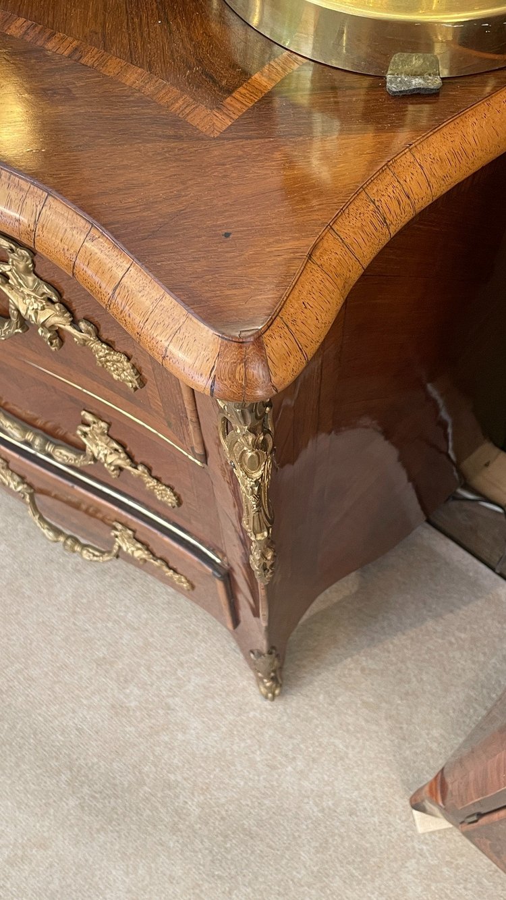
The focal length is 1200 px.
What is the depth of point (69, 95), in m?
1.07
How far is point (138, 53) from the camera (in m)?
1.11
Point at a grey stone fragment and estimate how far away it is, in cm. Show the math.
Pixel: (413, 73)
Opposite edges: (386, 77), (438, 71)
Span in pixels = sqrt((438 - 386)^2 + (77 - 71)^2) = 52 px
Physical span: about 4.5 cm
Distance = focal length * physical span / span in pixels = 1200 * 4.5 / 52 = 103.8 cm
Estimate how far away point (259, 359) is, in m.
0.92
